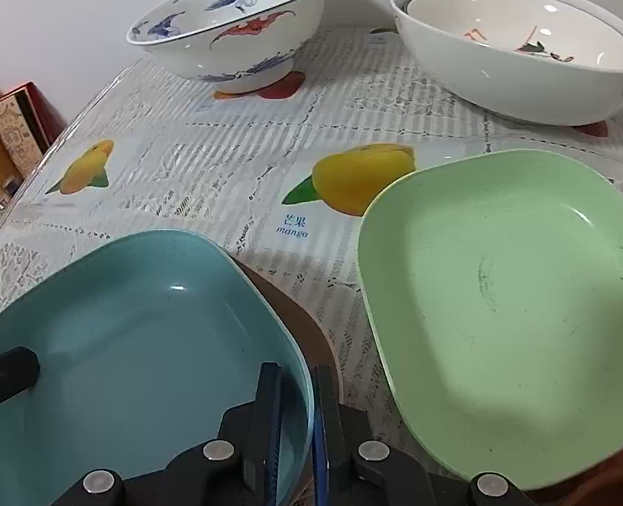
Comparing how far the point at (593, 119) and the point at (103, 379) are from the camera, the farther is the point at (593, 119).
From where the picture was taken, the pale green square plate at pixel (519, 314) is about 15.3cm away.
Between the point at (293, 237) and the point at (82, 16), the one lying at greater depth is the point at (82, 16).
